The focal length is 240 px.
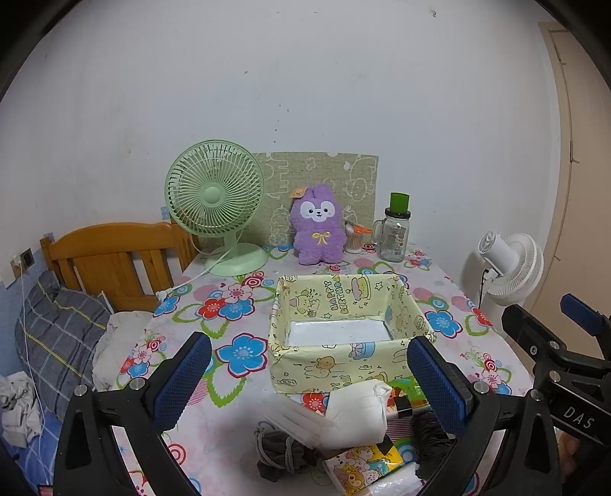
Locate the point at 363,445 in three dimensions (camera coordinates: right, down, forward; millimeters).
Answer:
(55, 178, 181)

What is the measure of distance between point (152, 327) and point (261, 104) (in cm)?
61.4

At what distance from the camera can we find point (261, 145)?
0.587m

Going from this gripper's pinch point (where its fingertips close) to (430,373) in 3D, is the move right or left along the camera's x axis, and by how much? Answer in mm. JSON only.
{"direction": "right", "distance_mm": 52}

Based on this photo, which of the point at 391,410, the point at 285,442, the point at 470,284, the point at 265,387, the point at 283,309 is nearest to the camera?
the point at 285,442

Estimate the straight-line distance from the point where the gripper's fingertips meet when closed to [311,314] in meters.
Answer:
0.264

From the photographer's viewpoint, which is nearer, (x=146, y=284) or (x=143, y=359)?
(x=143, y=359)

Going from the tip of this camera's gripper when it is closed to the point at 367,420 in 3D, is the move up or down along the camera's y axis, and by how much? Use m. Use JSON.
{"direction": "down", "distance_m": 0.124}

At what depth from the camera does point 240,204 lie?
1.503ft

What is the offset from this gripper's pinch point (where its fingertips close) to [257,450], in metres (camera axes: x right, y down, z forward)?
(-0.051, 0.152, 0.052)

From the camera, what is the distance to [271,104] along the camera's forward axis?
0.531 metres

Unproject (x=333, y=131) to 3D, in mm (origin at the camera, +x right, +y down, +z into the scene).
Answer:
(70, -383, 581)

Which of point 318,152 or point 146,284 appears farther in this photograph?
point 146,284

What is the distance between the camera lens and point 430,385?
0.263 ft

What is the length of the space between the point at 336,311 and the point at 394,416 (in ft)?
0.663

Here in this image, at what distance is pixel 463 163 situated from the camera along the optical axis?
62.6 cm

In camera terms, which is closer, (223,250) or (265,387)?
(265,387)

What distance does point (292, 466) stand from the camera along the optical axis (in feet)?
0.550

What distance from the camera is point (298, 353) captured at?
23.0cm

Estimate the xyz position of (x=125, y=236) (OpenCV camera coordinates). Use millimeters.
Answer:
(-631, -105, 624)

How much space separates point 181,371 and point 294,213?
1.855 ft

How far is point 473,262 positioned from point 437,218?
0.302 m

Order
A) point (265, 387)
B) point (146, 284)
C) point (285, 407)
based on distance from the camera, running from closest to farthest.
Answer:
point (285, 407) < point (265, 387) < point (146, 284)

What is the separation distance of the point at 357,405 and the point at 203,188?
446 mm

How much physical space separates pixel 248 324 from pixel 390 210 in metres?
0.447

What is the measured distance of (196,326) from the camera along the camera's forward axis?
392 millimetres

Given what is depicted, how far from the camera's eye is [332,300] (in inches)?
14.97
